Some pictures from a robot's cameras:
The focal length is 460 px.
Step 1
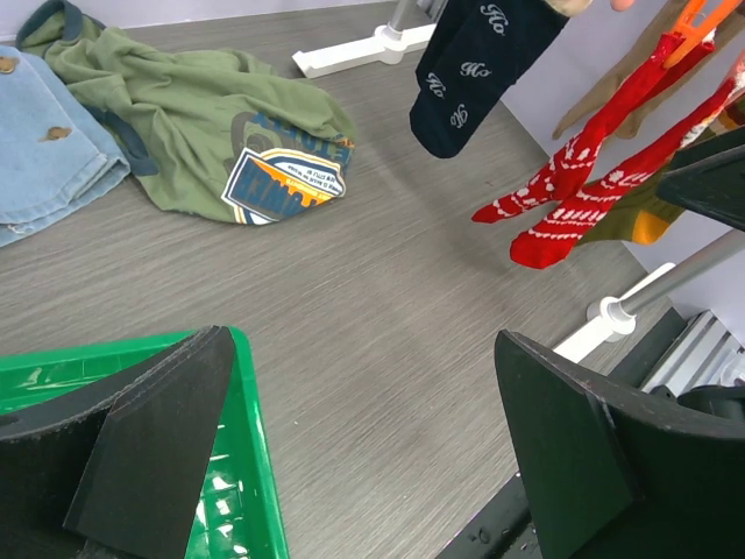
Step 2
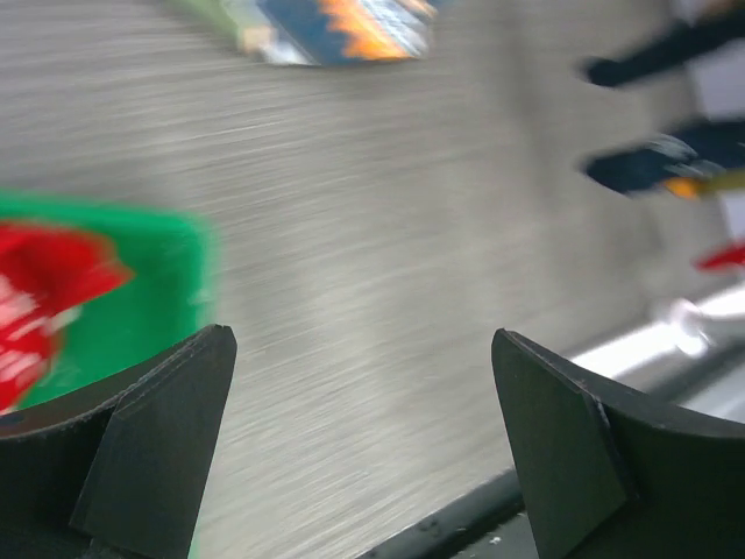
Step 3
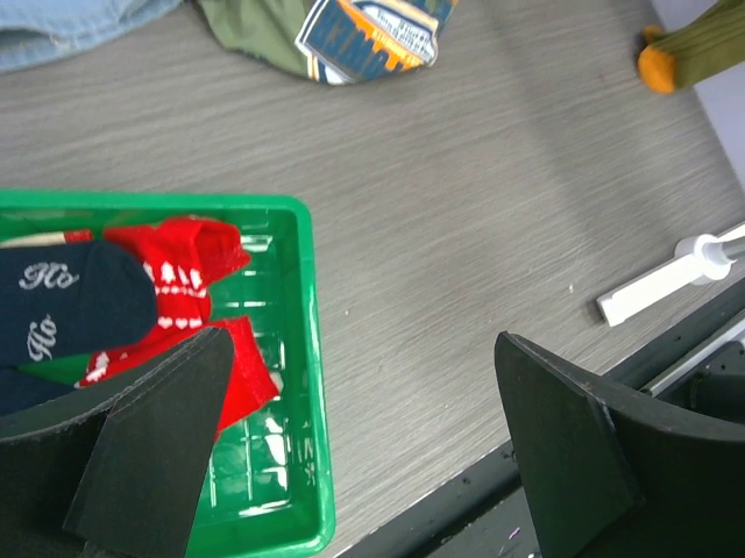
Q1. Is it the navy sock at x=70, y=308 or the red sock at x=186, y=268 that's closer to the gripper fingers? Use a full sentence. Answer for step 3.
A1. Given the navy sock at x=70, y=308 and the red sock at x=186, y=268, the closer one to the gripper is the red sock.

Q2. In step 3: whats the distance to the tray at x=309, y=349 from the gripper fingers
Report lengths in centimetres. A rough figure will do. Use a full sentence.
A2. From the fingertips, the distance to the tray at x=309, y=349 comes to 18 cm.

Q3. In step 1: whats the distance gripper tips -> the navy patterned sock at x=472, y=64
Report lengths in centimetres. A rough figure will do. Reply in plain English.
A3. Straight-line range from the fingertips to the navy patterned sock at x=472, y=64: 39 cm.

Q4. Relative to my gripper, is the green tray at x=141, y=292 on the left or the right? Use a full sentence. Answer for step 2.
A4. Relative to the gripper, the green tray at x=141, y=292 is on the left.

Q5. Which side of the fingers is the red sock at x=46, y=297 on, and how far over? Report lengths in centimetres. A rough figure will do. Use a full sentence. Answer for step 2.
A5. The left-right offset of the red sock at x=46, y=297 with respect to the end effector is 17 cm to the left.

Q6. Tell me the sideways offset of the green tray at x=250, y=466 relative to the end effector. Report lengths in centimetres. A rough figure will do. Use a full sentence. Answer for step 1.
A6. Laterally, the green tray at x=250, y=466 lies away from the gripper tips by 9 cm to the left.

